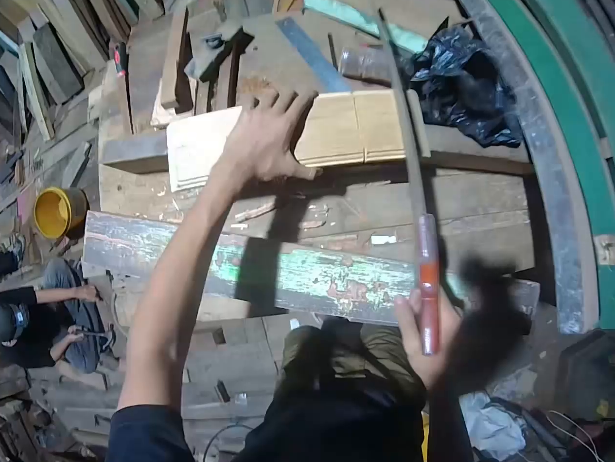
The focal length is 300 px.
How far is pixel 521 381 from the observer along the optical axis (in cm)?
128.9

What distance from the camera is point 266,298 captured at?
527mm

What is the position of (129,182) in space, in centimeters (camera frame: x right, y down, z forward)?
(-36.4, -10.3, 53.0)

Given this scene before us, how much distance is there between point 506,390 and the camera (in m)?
1.29

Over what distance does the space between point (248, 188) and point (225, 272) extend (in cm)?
15.5

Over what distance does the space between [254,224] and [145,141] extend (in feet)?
0.80

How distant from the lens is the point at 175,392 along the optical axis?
9.46 inches

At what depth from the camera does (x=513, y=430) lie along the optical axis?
912 mm

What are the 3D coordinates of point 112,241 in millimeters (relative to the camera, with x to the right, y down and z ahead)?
(-367, 16, 475)

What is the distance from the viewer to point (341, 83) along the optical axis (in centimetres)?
50.9

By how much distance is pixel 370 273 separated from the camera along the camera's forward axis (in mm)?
480

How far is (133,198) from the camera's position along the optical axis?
0.53m

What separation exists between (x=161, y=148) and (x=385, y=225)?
40.7 cm

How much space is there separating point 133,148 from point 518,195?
0.76m

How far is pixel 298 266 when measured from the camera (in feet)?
1.57

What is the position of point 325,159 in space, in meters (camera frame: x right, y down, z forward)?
(0.024, -0.098, 0.403)

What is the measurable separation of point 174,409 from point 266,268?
0.33m
